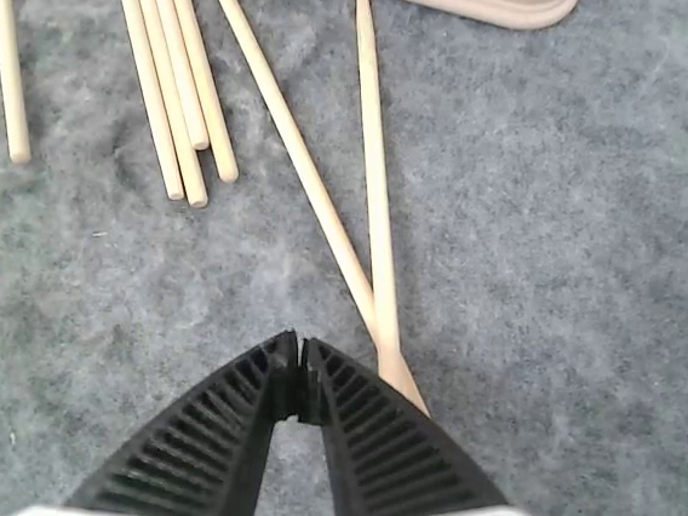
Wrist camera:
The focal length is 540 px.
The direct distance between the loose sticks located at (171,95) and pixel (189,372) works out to 3 inches.
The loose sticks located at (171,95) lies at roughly 7 inches from the camera.
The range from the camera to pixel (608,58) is 7 inches.
